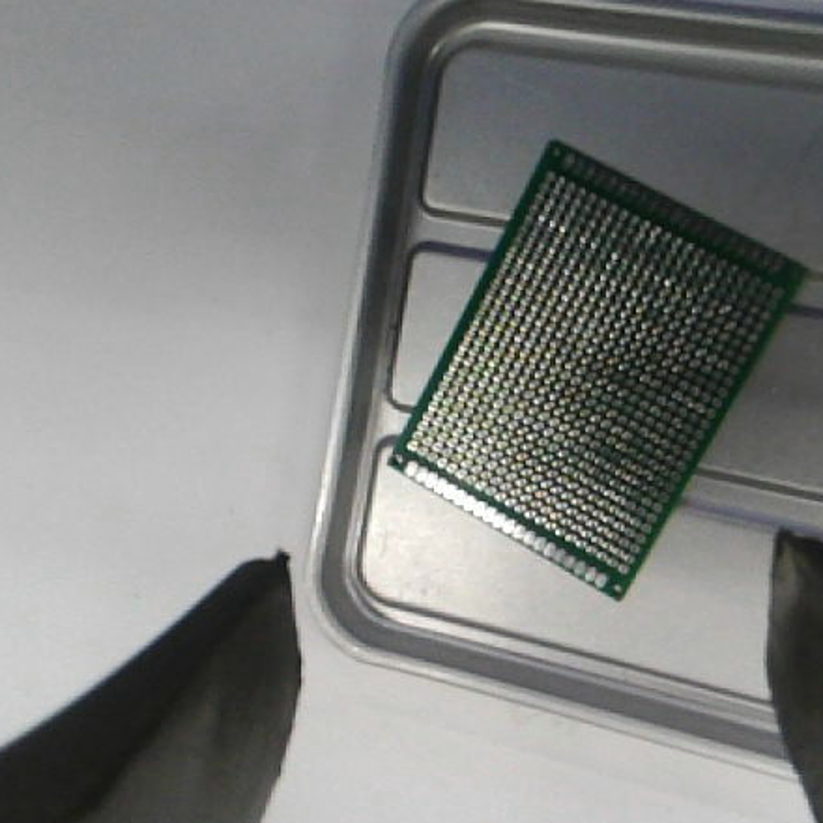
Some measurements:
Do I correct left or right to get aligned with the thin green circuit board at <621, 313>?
Right.
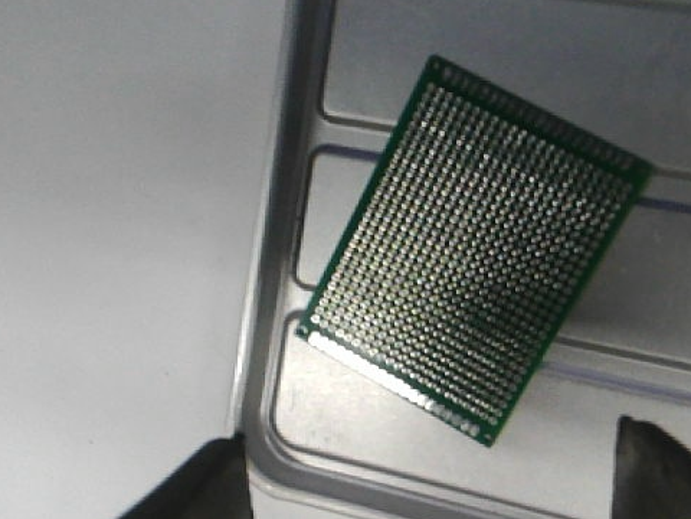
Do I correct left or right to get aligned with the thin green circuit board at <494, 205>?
Right.
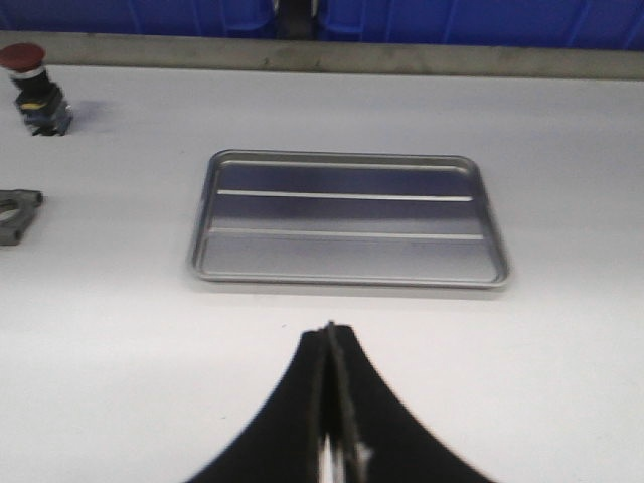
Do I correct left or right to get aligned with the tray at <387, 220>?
Right.
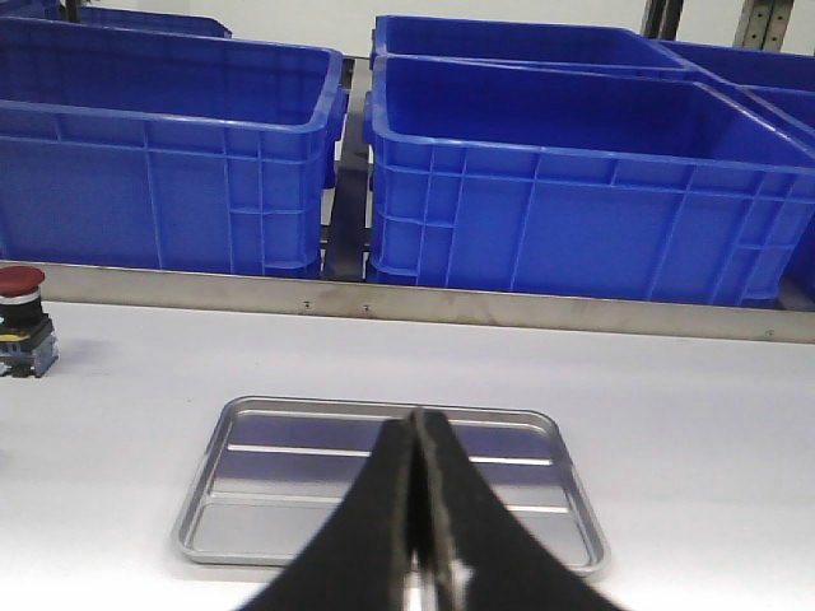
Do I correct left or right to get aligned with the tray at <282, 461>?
Left.
